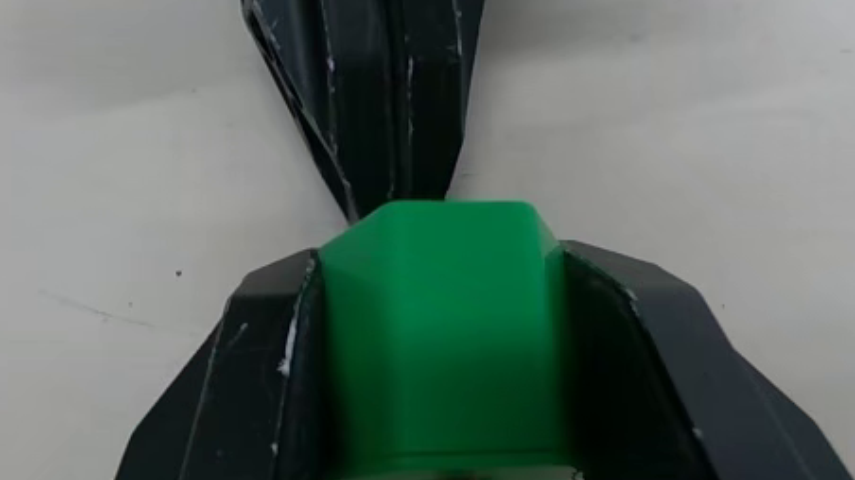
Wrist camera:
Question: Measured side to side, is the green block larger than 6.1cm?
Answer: No

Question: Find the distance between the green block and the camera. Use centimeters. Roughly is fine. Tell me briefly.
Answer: Roughly 8cm from the viewpoint.

